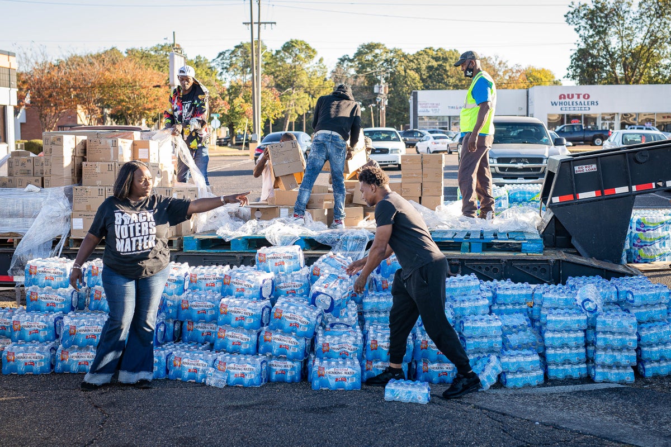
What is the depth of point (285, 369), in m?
5.672
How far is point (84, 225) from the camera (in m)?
7.910
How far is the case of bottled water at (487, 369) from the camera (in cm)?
554.3
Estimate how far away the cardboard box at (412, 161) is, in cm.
905.5
